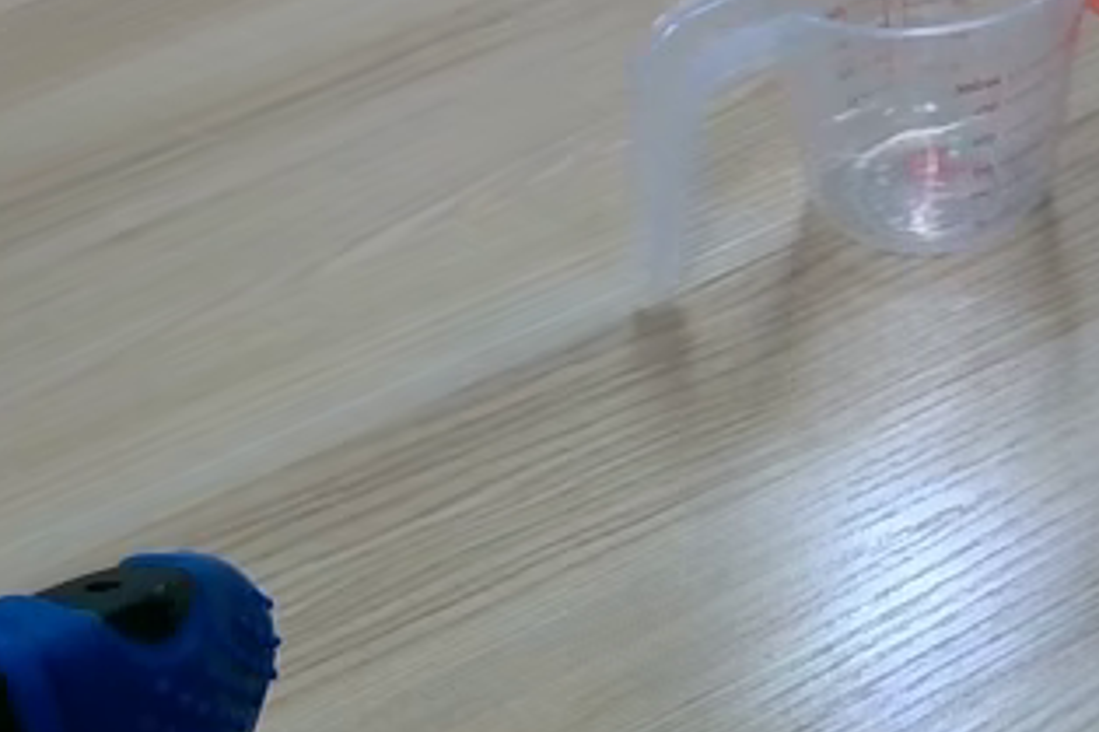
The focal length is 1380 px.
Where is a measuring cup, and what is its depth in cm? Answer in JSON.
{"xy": [915, 43], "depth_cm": 33.9}
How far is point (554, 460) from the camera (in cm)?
38.1
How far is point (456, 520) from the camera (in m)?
0.372
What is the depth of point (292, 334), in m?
0.427
